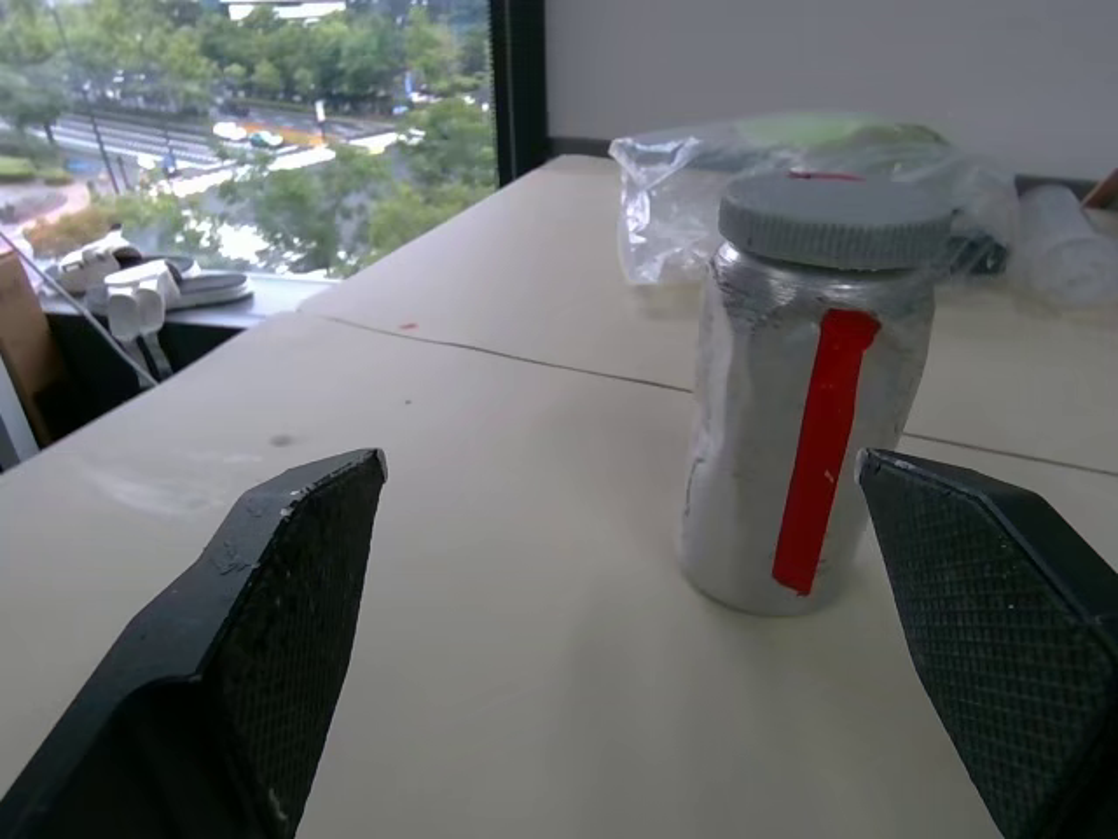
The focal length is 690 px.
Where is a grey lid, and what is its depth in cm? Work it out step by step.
Pixel: (848, 226)
Opposite edges: (720, 219), (949, 227)
Span in the image = √((949 - 720)² + (227 - 219)²) = 229 px
Real span ≈ 4.5 cm
Depth = focal length × real span / span in the image = 690 × 4.5 / 229 = 13.6 cm
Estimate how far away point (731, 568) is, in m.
0.17
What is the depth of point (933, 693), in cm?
8.1
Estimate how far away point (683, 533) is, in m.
0.19
